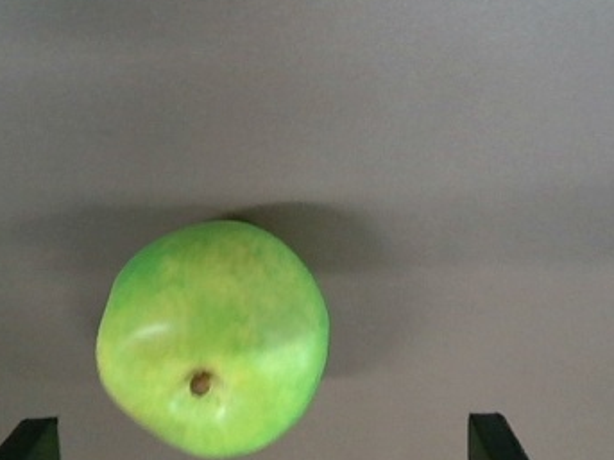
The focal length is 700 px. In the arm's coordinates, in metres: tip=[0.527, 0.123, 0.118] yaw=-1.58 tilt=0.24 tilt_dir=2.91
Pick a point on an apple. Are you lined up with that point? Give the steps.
Apple: pixel (212, 342)
Where the gripper would land: (286, 282)
Error right in the image ≈ -0.022 m
Error up in the image ≈ -0.012 m
Image right, in the arm's axes = (cos(yaw), sin(yaw)) = (cos(-1.58), sin(-1.58)) = (-0.009, -1.000)
Image up, in the arm's axes = (-sin(yaw), cos(yaw)) = (1.000, -0.009)
Move = error right × image right + error up × image up = -0.022 × (-0.009, -1.000) + (-0.012) × (1.000, -0.009) = (-0.012, 0.022) m
Goal = tip + move = (0.527, 0.123) + (-0.012, 0.022) = (0.515, 0.145) m
Distance to move = √((-0.012)² + 0.022²) = 0.025 m
Lined up (within 0.02 m)? 0.025 ≥ 0.02, so no
